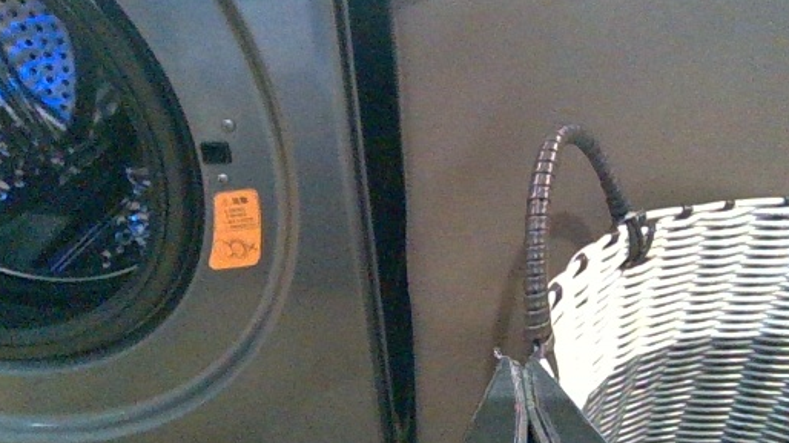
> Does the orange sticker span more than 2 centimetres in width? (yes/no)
yes
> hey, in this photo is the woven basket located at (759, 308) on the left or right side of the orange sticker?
right
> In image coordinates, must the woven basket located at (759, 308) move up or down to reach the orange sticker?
up
